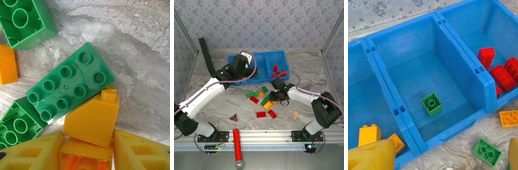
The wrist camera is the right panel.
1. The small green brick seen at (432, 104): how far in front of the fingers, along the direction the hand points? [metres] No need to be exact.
0.24
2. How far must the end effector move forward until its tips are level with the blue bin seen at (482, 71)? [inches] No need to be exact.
9
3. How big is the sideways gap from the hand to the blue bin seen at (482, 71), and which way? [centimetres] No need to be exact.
6 to the right
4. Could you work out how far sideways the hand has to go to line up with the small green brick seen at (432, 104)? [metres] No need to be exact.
0.04 to the left
